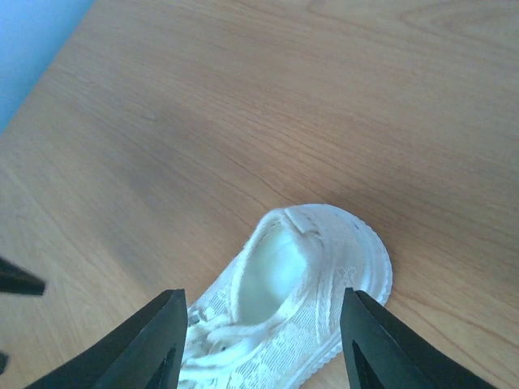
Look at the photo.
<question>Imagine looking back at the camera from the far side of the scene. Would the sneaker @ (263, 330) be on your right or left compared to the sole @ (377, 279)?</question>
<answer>right</answer>
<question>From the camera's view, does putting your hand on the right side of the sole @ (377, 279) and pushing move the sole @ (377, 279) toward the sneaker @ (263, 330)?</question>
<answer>yes</answer>
